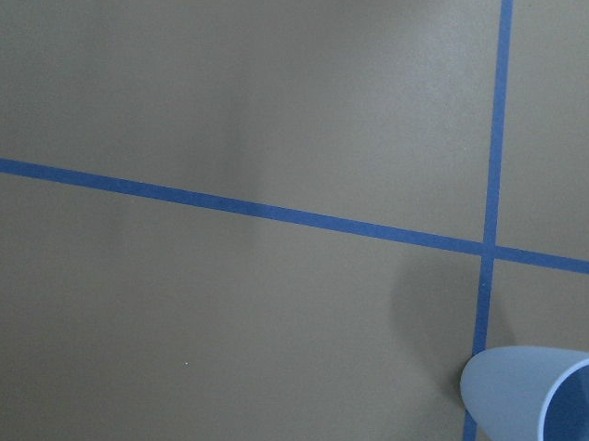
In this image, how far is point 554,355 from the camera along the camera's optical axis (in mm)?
243

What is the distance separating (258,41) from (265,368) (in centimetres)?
24.3

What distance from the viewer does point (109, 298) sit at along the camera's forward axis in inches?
11.74

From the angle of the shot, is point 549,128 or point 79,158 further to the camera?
point 549,128

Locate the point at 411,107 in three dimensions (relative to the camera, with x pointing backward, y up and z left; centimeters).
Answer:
(-33.7, 8.8, -9.1)

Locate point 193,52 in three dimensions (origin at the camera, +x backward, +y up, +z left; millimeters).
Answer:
(-326, 127, 76)

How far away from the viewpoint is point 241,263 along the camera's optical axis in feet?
1.017

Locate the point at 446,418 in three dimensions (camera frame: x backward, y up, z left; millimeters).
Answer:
(-310, -143, -109)

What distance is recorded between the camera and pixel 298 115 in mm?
328

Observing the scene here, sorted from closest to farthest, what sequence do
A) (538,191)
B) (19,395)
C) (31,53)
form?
(19,395)
(31,53)
(538,191)

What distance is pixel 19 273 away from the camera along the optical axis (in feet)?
0.967

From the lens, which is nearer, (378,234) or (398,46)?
(378,234)

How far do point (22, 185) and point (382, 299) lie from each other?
0.880 feet

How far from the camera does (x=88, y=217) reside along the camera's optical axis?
30.4 cm

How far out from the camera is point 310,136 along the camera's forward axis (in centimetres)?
32.7

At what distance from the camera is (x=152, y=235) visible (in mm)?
306

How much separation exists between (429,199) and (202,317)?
0.189 metres

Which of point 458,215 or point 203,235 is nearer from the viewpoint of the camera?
point 203,235

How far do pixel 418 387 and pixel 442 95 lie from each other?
8.79 inches

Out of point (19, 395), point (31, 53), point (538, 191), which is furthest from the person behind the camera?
point (538, 191)

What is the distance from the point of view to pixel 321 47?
1.103ft

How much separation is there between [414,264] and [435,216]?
0.131 ft
